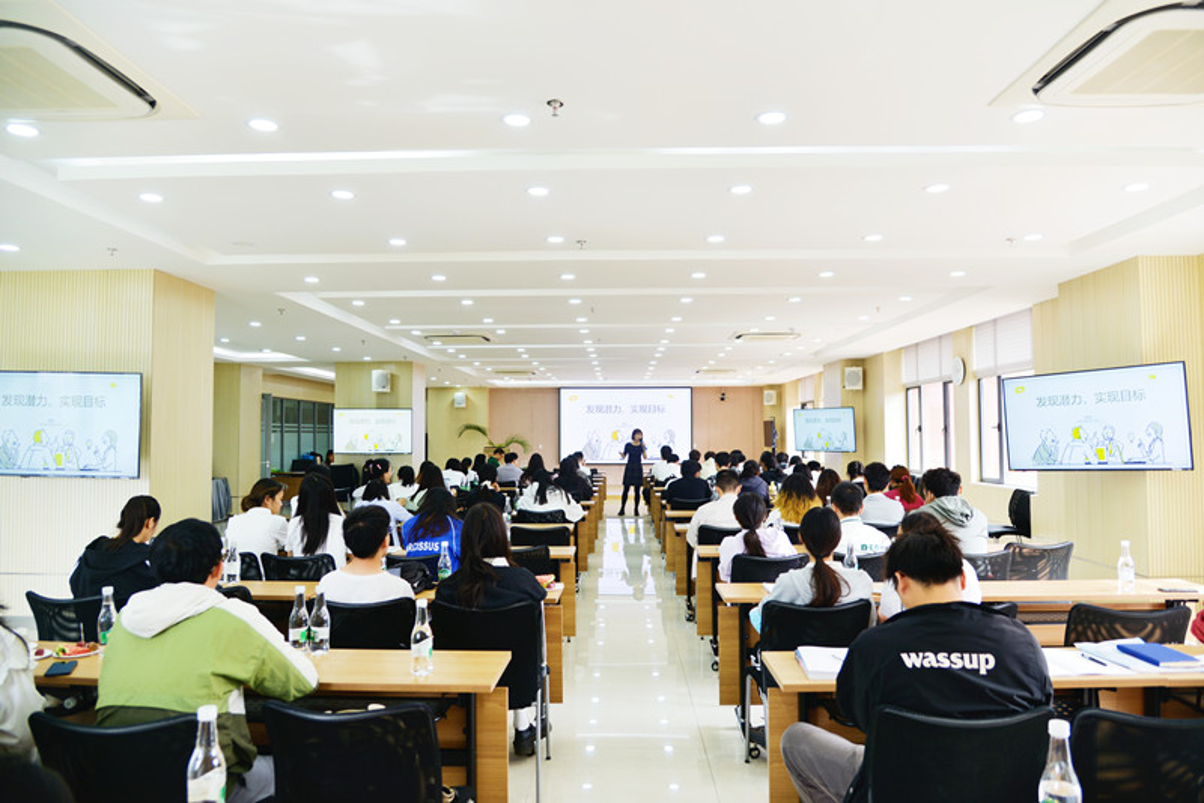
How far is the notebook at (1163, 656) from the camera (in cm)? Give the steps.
Opposite edges: (1118, 644), (1197, 666)
Real span ≈ 31.6 cm
Apparent span = √((1197 - 1118)² + (666 - 644)²) = 82 px
Focal length ≈ 800 px
Depth = focal length × real span / apparent span = 800 × 31.6 / 82 = 308.3 cm
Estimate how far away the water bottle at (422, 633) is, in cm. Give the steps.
Opposite edges: (422, 598), (422, 676)
Real span ≈ 25.1 cm
Apparent span = 676 - 598 = 78 px
Depth = focal length × real span / apparent span = 800 × 25.1 / 78 = 257.4 cm
